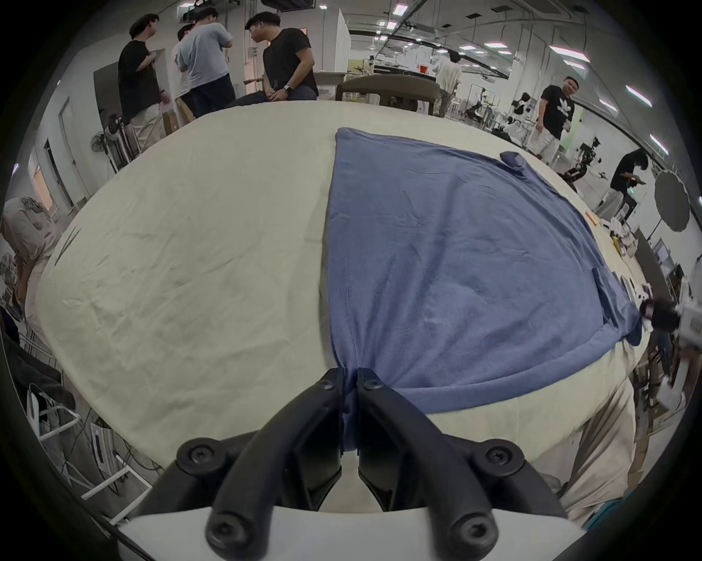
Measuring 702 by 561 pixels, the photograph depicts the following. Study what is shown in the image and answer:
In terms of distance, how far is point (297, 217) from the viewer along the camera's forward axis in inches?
7.95

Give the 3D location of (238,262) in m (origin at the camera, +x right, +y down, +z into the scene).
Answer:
(-0.099, -0.016, 0.165)

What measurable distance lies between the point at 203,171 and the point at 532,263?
0.51 m

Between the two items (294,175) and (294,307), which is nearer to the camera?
(294,307)

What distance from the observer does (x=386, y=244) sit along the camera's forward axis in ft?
0.62

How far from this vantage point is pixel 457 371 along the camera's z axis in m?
0.13

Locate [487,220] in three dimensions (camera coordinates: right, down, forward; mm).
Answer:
(184, -83, 235)

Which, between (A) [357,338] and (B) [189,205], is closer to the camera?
(A) [357,338]

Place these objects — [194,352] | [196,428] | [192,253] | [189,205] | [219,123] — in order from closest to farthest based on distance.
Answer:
[196,428], [194,352], [192,253], [189,205], [219,123]

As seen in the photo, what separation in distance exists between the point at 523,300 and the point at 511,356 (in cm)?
6.9

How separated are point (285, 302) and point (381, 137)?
0.39 metres

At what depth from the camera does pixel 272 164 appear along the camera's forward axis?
10.50 inches

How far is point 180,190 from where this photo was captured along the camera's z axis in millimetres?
227

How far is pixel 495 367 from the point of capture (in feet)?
0.43

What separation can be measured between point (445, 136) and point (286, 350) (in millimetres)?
646

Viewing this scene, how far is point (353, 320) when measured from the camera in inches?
5.77

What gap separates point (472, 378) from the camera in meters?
0.13

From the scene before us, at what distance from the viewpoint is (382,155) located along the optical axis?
11.87 inches

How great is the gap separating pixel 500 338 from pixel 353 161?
11.62 inches

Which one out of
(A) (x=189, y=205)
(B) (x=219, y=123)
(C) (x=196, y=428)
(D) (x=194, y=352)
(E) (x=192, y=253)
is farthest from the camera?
(B) (x=219, y=123)

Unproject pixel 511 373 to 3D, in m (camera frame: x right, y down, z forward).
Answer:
(0.120, 0.070, 0.115)

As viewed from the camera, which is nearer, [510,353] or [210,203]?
[510,353]

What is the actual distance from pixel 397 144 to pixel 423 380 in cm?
40.2
